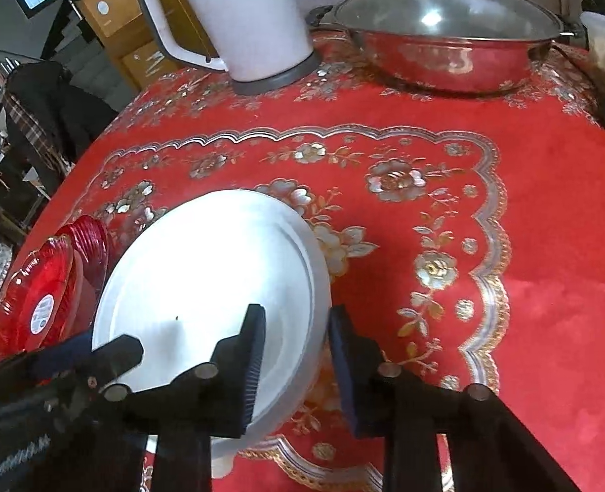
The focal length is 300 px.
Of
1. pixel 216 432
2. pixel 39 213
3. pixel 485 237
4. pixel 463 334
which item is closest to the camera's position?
pixel 216 432

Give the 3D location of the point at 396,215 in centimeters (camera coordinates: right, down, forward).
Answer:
(6.3, -2.0, 19.5)

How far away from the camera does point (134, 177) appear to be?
1.130 feet

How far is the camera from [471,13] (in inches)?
9.60

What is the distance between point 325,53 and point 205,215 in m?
0.330

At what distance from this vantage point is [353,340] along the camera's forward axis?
0.096 m

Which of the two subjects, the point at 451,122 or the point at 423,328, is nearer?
the point at 423,328

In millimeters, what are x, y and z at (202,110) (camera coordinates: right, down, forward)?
(-141, -191, 383)

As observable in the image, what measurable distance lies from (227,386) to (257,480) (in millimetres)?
106

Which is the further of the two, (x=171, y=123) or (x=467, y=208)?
(x=171, y=123)

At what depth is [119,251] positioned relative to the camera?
269 mm

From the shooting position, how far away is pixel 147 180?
0.324 m

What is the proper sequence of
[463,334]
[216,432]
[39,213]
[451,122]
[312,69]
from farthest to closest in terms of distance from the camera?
[39,213]
[312,69]
[451,122]
[463,334]
[216,432]

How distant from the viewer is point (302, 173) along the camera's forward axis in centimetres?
24.4

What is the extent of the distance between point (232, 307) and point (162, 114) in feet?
1.369

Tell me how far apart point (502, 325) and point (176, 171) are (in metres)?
0.332

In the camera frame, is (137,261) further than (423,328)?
Yes

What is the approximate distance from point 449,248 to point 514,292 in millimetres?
49

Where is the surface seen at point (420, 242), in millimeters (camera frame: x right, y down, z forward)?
(73, -2, 179)

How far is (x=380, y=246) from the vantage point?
18.6 centimetres

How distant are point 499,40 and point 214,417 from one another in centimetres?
27.6

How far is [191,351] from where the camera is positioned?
16.2 centimetres

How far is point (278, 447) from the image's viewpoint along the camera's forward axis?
0.139m
